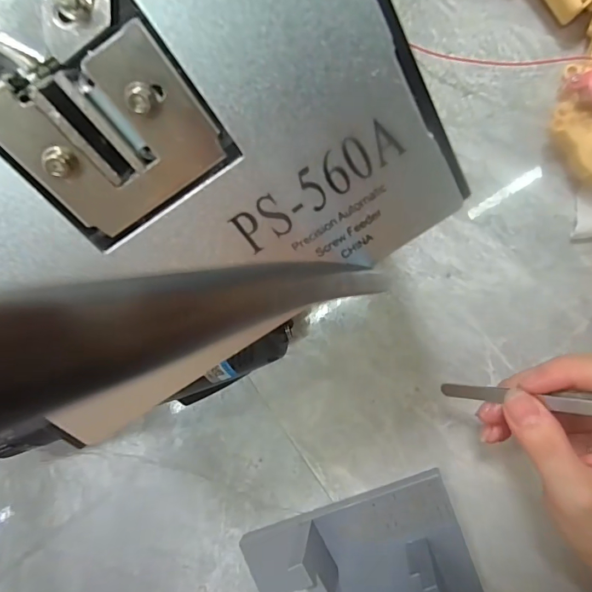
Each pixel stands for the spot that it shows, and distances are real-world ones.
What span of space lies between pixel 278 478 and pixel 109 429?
11.7 cm

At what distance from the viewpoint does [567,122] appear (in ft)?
0.714

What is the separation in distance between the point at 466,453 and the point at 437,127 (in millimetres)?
232

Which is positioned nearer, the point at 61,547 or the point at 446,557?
the point at 446,557

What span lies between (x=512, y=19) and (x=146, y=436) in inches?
13.60

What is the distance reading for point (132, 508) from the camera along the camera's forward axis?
302 millimetres

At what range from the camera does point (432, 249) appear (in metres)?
0.257

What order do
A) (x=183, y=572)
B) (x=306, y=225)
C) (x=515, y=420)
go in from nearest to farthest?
(x=306, y=225), (x=515, y=420), (x=183, y=572)

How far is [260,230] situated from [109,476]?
270 millimetres

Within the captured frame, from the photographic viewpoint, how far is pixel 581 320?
9.55 inches

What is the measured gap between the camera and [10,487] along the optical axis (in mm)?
311

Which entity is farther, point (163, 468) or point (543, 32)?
point (163, 468)

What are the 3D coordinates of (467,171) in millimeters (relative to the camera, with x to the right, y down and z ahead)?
(106, -75, 251)

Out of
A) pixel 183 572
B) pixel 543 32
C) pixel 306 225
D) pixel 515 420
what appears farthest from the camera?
pixel 183 572

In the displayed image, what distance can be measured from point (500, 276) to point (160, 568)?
0.981 ft

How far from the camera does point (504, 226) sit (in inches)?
9.79

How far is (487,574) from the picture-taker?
262mm

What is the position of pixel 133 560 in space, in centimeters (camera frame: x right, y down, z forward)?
(-10.9, 18.2, 30.2)

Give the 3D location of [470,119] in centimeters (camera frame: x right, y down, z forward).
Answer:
(10.6, -10.5, 24.9)

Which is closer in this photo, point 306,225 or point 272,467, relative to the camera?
point 306,225

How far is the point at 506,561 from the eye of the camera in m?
0.259

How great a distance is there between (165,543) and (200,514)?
33 millimetres

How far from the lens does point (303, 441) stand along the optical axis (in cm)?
27.9
